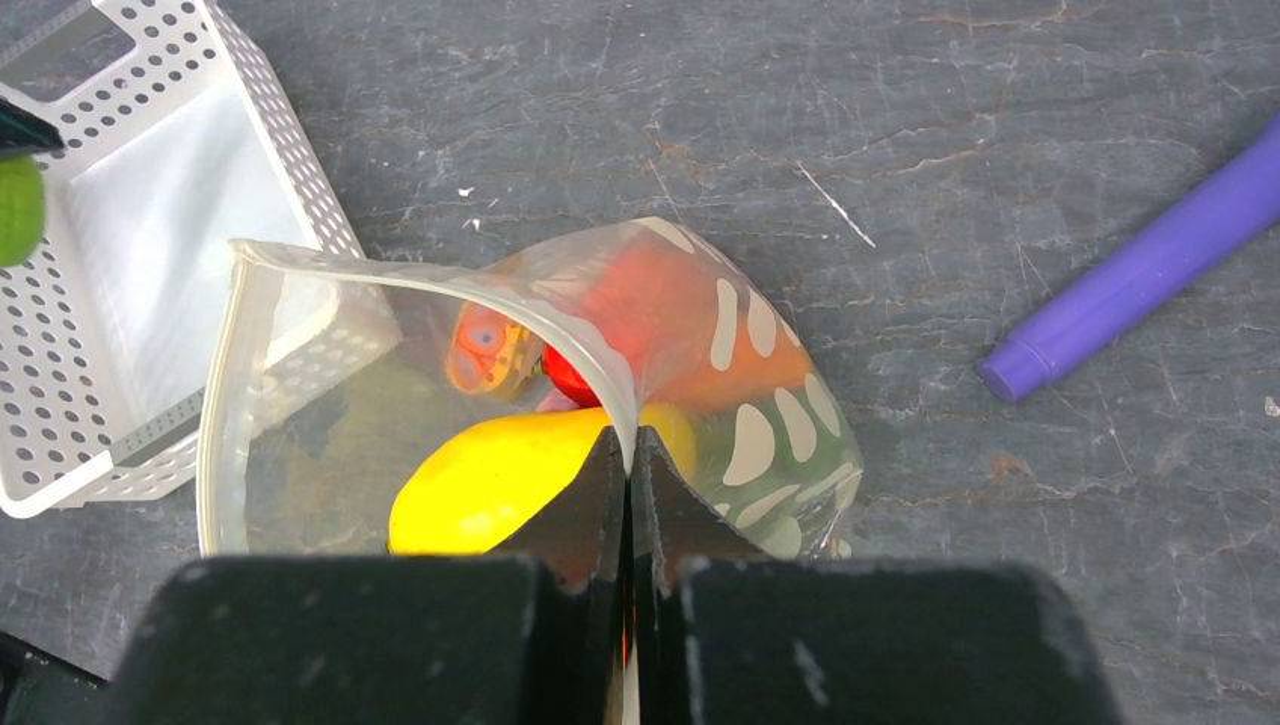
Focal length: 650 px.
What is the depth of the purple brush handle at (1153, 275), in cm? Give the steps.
Real size ≈ 3.1 cm
Edge pixels: (1127, 243), (1170, 296)
Apparent size = √((1170 - 1127)² + (296 - 243)²) = 68 px
Depth = focal length × real size / apparent size = 650 × 3.1 / 68 = 29.6 cm
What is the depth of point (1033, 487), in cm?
32.1
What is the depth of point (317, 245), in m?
0.342
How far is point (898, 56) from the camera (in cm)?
38.8
